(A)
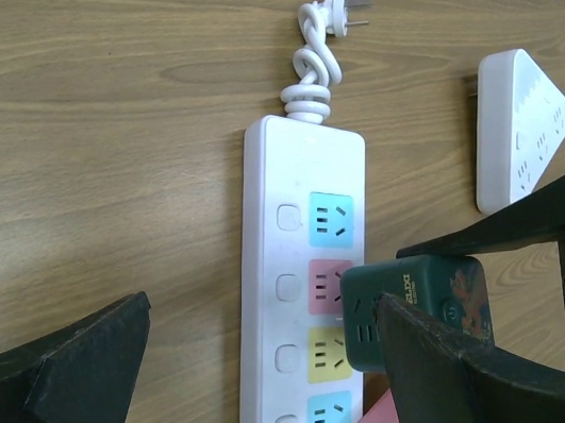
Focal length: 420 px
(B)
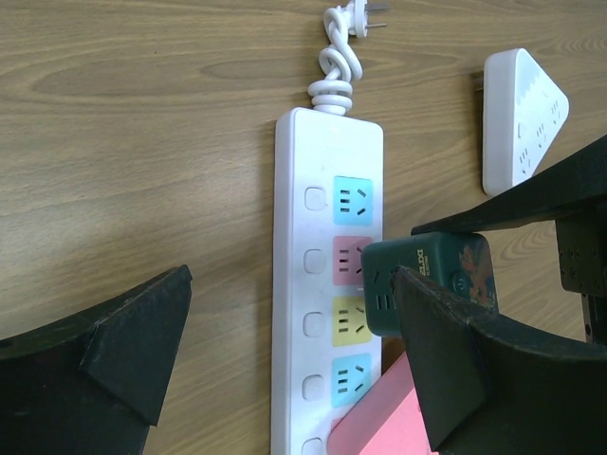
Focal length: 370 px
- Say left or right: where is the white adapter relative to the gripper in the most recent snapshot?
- right
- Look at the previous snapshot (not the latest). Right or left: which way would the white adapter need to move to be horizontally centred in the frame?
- left
